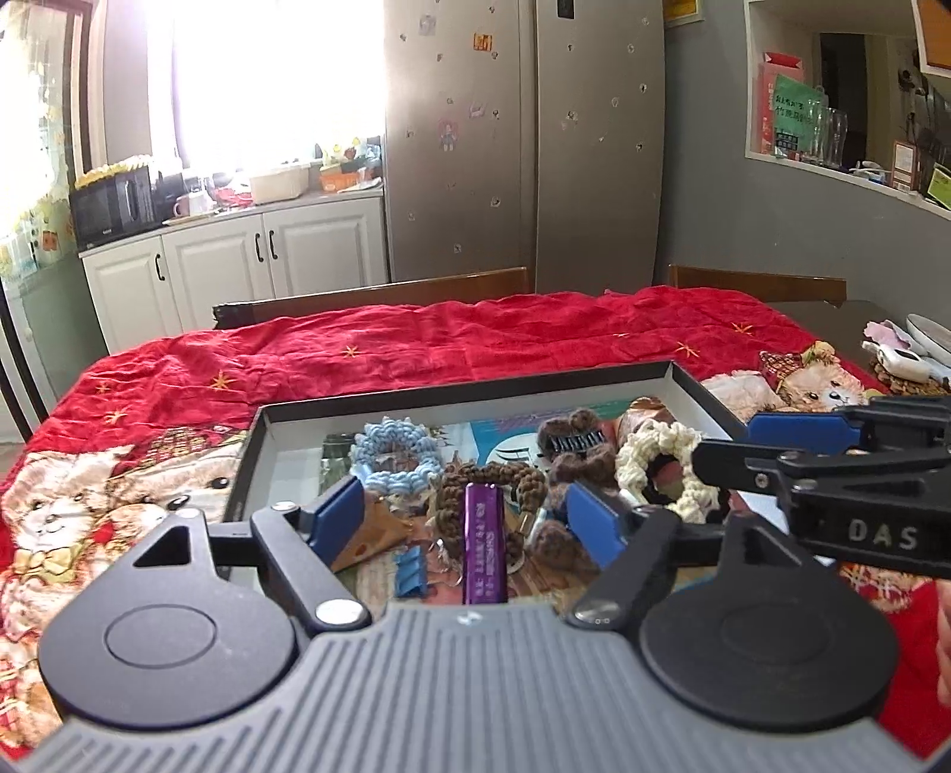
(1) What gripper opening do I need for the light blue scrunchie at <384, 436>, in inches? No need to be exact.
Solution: approximately 2 inches
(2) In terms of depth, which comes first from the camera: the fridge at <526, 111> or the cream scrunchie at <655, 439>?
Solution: the cream scrunchie
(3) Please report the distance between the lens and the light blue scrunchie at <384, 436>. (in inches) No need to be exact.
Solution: approximately 11 inches
